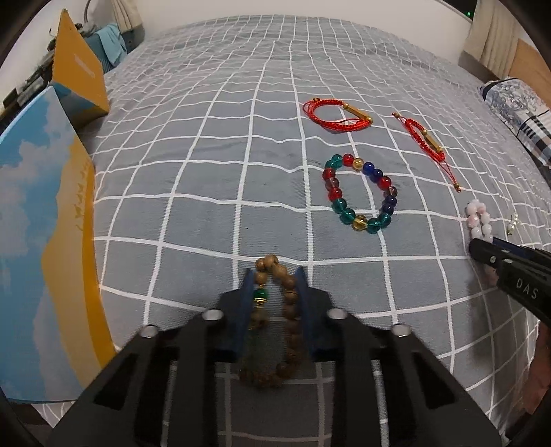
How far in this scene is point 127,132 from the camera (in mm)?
197

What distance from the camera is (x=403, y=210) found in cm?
13.8

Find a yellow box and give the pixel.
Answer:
(78, 69)

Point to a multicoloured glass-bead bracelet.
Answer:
[358, 220]

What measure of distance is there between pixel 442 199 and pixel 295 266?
147 mm

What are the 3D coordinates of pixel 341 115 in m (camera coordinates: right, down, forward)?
(0.072, -0.118, 0.196)

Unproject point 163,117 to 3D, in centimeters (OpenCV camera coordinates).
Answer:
(-13.3, -13.1, 20.5)

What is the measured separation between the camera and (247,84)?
249 mm

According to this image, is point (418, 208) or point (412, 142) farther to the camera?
point (412, 142)

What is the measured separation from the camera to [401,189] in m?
0.15

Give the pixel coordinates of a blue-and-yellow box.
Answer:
(45, 224)

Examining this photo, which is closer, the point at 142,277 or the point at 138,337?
the point at 138,337

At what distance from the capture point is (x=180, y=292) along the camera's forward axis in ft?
0.35

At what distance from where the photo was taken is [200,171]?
151 mm

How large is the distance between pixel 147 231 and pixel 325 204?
0.12 meters

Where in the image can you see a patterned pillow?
(517, 113)

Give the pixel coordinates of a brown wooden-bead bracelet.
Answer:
(289, 292)

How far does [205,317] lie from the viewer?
76 millimetres

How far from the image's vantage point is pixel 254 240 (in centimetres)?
12.8

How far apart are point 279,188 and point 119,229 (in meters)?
0.12

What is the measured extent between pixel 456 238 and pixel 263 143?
183mm

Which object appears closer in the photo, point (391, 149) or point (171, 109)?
point (391, 149)

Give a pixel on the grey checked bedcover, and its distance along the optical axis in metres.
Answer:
(206, 154), 0.162 metres
